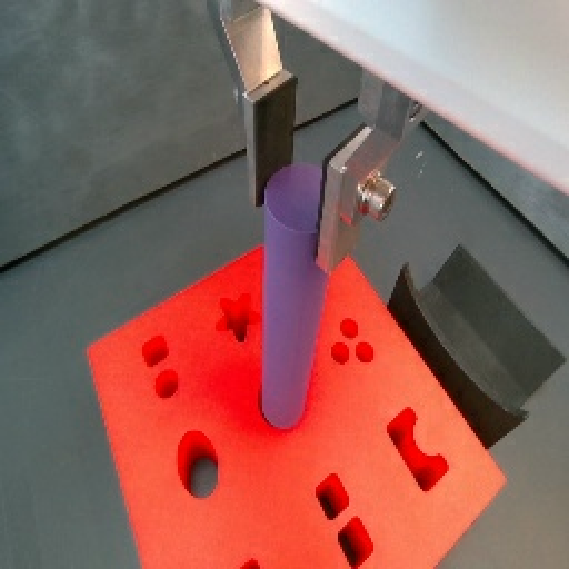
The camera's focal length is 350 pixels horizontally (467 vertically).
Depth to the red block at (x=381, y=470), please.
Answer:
Its depth is about 24.1 centimeters.
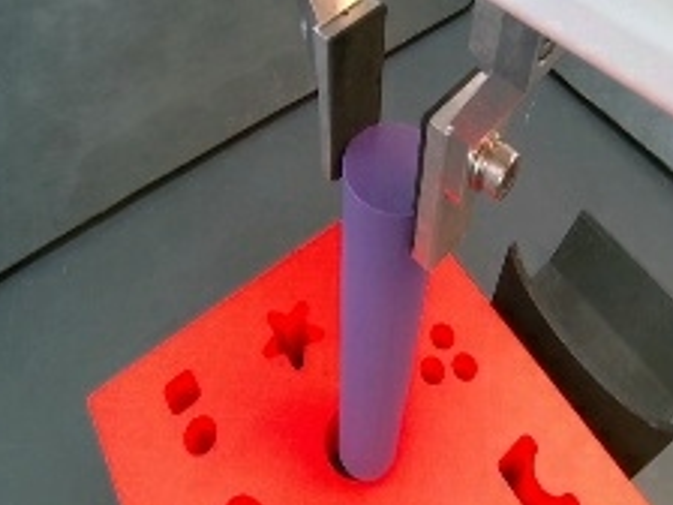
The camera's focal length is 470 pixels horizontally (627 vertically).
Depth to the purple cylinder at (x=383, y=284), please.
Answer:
Its depth is about 15.4 centimeters.
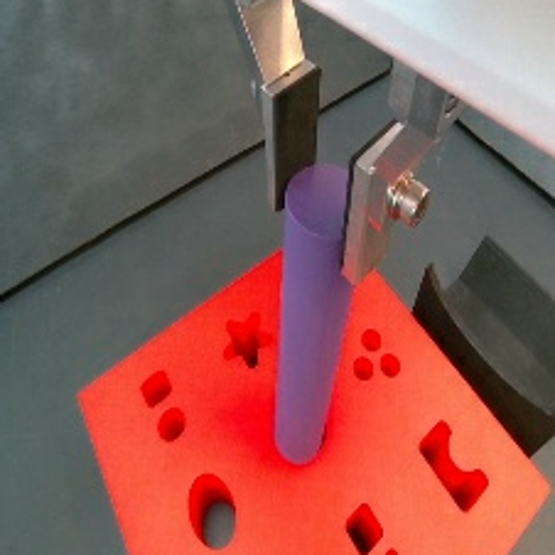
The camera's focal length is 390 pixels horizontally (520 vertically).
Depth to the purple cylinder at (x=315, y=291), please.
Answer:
Its depth is about 15.1 centimeters.
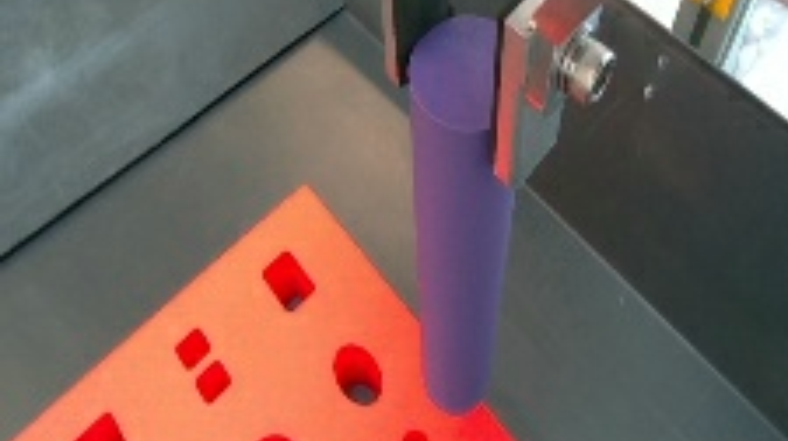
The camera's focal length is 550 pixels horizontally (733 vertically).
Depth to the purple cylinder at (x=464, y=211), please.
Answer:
Its depth is about 16.5 centimeters.
